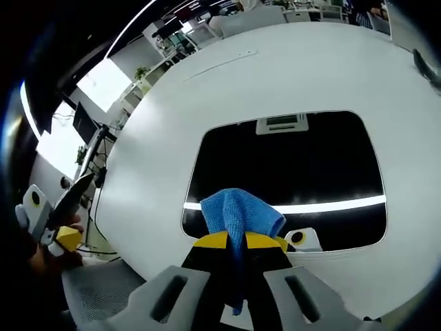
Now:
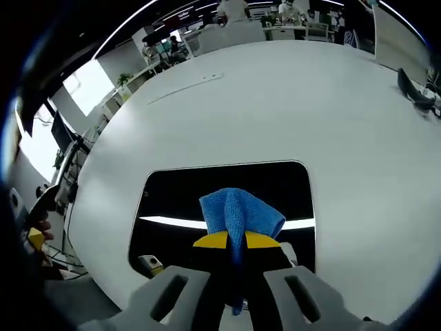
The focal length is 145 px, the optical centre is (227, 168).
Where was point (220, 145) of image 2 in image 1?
[278, 102]
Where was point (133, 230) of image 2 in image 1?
[188, 190]
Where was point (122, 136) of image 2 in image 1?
[158, 112]
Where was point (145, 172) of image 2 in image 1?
[198, 133]
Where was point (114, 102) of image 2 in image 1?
[134, 96]
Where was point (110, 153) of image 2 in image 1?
[147, 129]
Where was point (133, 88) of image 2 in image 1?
[152, 80]
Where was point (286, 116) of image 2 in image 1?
[328, 81]
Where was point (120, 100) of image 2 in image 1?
[139, 93]
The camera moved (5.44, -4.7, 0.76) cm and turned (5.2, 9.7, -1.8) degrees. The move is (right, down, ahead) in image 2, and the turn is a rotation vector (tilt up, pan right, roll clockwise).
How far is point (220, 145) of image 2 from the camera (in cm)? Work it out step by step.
In image 1: (278, 102)
Lens distortion: too large to triangulate
Depth by eye ~ 20.6 cm
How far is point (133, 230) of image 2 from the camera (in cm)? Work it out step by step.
In image 1: (188, 190)
Lens distortion: too large to triangulate
Depth by eye ~ 16.6 cm
